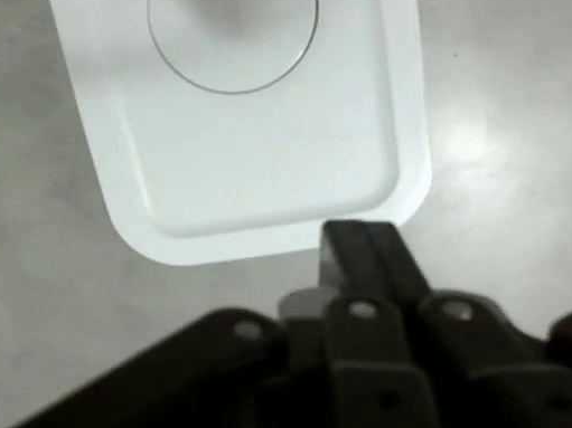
**Relative to the camera, is the round button seen at (232, 7) farther off than the spot at pixel (408, 372)?
[1] No
[2] Yes**
[2]

**Distance, the spot at pixel (540, 241) to the round button seen at (232, 7)?
[1] 4.1 centimeters
[2] 27.2 centimeters
[3] 7.6 centimeters
[4] 14.4 centimeters**
[2]

**How far does the spot at pixel (437, 50) lie from the point of view of this shot?
[1] 41.3 centimeters
[2] 87.7 centimeters
[3] 60.2 centimeters
[4] 28.4 centimeters**
[1]

**Find the distance between the spot at pixel (259, 298) and the camera.
[1] 71.7 centimeters
[2] 30.9 centimeters
[3] 47.1 centimeters
[4] 20.3 centimeters**
[3]

**What distance is the spot at pixel (138, 275) from the camera at?
[1] 12.2 centimeters
[2] 23.9 centimeters
[3] 91.3 centimeters
[4] 46.7 centimeters**
[4]

